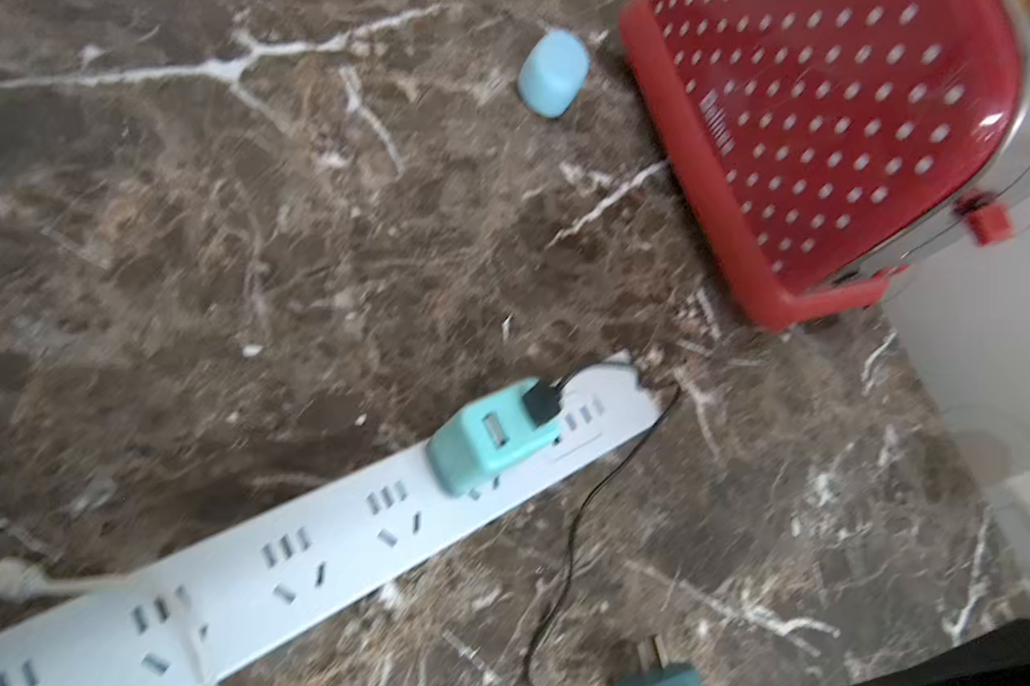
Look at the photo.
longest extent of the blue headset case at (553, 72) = 5.7 centimetres
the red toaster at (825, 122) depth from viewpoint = 33.4 centimetres
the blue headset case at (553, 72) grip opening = 4.0 centimetres
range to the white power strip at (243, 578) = 19.4 centimetres
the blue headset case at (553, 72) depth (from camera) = 36.9 centimetres
